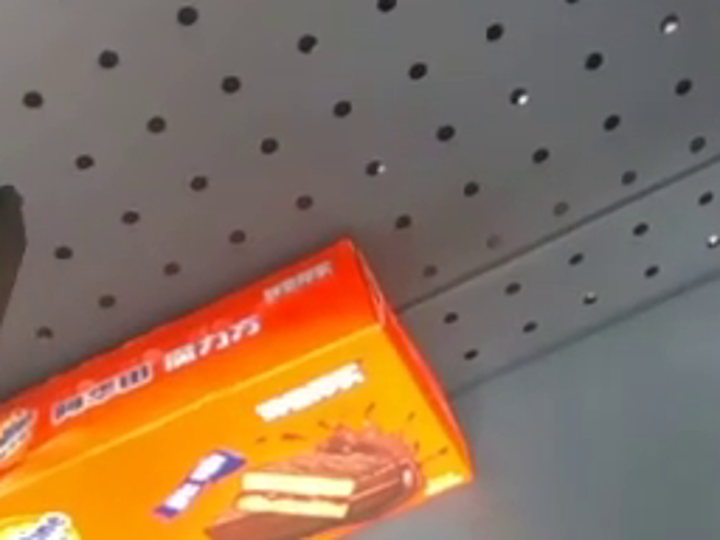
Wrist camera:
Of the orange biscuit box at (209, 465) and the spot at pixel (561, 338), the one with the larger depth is the spot at pixel (561, 338).
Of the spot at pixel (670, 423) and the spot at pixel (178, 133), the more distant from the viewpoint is the spot at pixel (670, 423).
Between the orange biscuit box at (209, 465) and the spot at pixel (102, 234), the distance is 8.1 cm.
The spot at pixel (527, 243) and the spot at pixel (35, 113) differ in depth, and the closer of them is the spot at pixel (35, 113).
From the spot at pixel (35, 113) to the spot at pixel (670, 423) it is 23.0 cm.
